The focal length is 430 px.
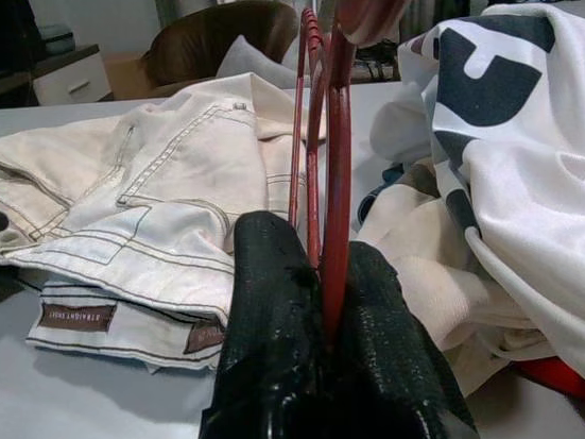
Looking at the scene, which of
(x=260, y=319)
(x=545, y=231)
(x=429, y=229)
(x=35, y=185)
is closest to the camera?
(x=260, y=319)

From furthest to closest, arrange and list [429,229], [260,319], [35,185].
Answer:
[35,185] > [429,229] > [260,319]

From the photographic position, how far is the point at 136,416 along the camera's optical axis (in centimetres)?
21.4

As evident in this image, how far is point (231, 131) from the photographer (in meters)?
0.377

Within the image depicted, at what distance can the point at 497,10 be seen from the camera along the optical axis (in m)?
0.265

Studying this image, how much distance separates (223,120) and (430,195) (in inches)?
8.02

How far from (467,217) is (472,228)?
0.011 metres

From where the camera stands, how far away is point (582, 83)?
0.711ft

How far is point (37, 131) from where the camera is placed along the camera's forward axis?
458 mm

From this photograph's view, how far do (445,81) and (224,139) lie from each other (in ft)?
0.645

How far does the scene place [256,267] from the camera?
0.069m

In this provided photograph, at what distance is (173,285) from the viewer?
0.223 m

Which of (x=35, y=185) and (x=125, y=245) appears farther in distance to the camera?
(x=35, y=185)

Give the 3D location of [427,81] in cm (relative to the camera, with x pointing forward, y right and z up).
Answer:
(28.7, 8.9, 9.1)

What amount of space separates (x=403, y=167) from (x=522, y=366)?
0.665 feet

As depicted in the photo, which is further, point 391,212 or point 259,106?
point 259,106

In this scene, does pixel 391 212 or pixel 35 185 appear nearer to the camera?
pixel 391 212

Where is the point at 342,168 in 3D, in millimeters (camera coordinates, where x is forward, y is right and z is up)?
(70, 8, 8)

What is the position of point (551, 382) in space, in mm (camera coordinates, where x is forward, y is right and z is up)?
(206, 122, -76)

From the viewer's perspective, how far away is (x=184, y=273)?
0.227m

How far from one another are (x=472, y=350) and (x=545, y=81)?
14.3 cm

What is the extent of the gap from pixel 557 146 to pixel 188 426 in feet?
0.715

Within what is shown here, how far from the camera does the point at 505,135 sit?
21.4 centimetres
